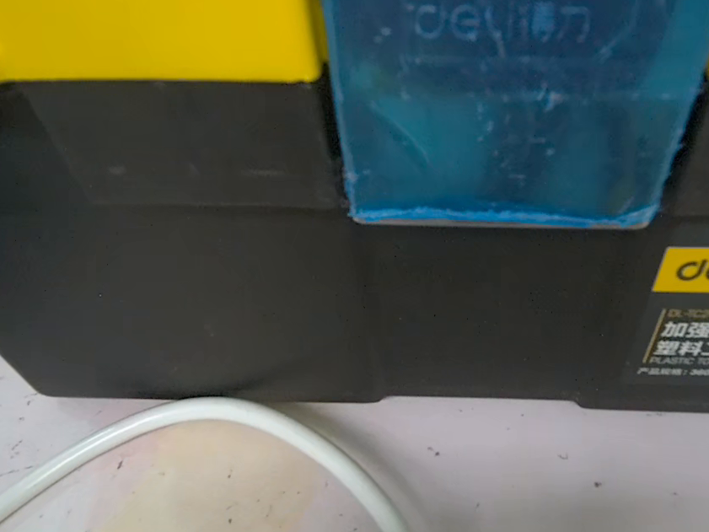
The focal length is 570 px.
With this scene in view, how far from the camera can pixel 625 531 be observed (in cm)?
17.2

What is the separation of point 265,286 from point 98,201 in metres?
0.047

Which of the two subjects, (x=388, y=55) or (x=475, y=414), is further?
(x=475, y=414)

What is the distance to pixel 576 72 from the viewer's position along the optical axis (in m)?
0.094

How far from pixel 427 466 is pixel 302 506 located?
0.044m

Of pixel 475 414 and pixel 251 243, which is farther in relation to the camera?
pixel 475 414

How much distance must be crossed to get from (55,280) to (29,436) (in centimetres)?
8.0

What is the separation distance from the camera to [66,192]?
0.473 ft

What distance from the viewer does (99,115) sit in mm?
117

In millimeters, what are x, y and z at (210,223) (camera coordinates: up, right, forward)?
(9, -34, 146)

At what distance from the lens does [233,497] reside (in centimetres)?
19.8

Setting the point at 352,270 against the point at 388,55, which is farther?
the point at 352,270

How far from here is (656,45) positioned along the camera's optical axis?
88 mm

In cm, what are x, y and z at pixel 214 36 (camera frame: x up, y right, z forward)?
(3.6, -2.2, 10.2)

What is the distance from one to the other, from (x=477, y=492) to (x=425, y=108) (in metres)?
0.133

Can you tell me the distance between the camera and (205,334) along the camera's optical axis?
0.187 m

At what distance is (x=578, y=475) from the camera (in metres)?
0.187
